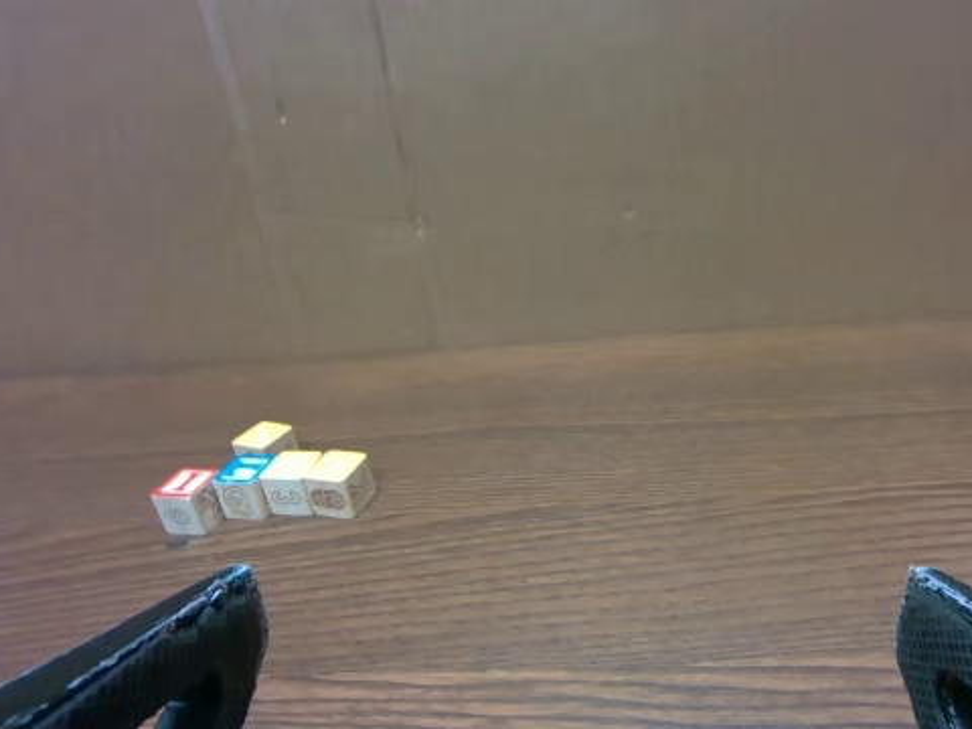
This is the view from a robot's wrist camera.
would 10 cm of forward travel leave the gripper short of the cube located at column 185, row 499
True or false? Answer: true
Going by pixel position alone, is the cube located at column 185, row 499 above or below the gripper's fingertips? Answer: above
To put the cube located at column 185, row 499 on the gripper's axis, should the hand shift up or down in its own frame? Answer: down
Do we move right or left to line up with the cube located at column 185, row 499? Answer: left
